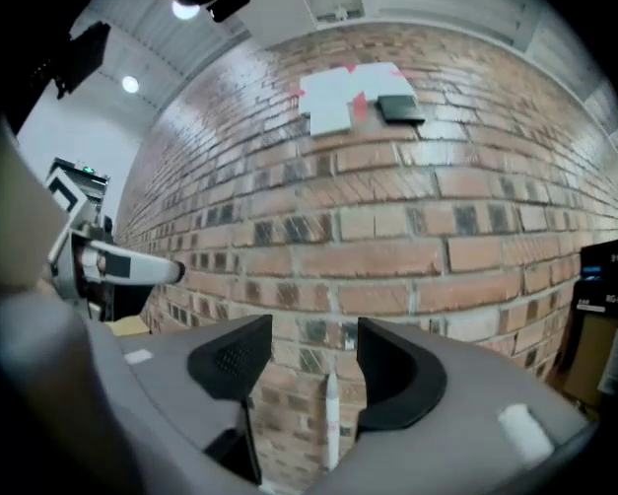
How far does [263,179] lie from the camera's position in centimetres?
31.0

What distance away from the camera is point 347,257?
0.23 meters

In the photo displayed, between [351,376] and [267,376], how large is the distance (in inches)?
6.98

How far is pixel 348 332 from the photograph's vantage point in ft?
0.72

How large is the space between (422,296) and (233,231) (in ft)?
1.28

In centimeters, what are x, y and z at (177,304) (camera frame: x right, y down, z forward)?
(-44.4, 19.2, 39.4)

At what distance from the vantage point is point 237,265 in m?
0.31

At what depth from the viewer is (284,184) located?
0.29 metres

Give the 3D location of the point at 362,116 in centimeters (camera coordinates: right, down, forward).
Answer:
(11.2, -27.7, 24.4)

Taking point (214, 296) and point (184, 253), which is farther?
point (184, 253)

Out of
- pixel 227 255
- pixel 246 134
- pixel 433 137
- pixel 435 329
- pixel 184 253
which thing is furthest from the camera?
pixel 184 253

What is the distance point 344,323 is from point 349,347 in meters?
0.04

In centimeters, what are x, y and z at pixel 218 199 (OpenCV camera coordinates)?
(-24.7, -12.9, 36.0)

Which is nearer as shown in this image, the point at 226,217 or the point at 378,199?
the point at 378,199

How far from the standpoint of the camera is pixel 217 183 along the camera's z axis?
37.3 centimetres

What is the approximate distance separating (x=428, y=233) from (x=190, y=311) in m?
0.60

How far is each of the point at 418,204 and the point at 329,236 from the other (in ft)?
0.51

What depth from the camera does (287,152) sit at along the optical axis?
29.7 cm

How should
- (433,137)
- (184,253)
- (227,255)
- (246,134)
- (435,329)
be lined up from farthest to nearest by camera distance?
(184,253) > (246,134) > (227,255) > (433,137) > (435,329)

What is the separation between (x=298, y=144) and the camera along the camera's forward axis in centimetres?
29.0

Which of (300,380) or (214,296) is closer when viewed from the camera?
(300,380)

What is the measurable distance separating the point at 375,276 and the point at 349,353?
136 mm

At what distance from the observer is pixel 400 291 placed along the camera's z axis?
7.87 inches
